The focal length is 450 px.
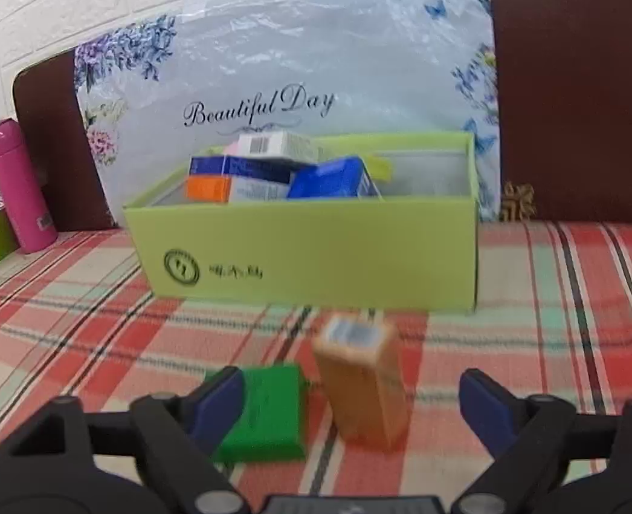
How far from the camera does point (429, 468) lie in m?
0.20

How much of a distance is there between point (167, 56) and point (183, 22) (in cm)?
4.2

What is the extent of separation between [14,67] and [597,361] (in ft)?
2.57

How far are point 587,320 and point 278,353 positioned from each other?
0.708ft

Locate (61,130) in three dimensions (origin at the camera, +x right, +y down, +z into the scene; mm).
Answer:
(-349, -171, 525)

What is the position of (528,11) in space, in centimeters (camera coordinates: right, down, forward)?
(18.3, -21.9, 32.2)

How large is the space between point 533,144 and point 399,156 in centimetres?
12.9

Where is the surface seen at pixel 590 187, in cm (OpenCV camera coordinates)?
(26.5, -6.9, 37.6)

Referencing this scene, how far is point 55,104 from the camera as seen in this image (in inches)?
20.08

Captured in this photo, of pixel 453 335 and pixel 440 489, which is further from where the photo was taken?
pixel 453 335

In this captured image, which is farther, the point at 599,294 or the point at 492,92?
the point at 492,92

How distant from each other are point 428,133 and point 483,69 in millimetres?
79

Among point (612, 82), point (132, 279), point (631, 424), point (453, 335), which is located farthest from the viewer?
point (132, 279)

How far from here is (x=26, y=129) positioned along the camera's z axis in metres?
0.55

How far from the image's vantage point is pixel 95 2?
1.464 ft

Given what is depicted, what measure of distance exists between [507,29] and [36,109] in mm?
600

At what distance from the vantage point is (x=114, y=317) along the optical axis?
364 mm

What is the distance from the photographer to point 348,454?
8.63 inches

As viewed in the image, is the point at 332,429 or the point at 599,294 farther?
the point at 599,294

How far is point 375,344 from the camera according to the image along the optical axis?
178mm

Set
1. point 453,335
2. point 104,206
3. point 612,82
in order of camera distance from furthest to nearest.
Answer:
1. point 104,206
2. point 612,82
3. point 453,335

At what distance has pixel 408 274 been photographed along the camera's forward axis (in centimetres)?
29.7

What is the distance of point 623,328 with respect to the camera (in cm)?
25.2
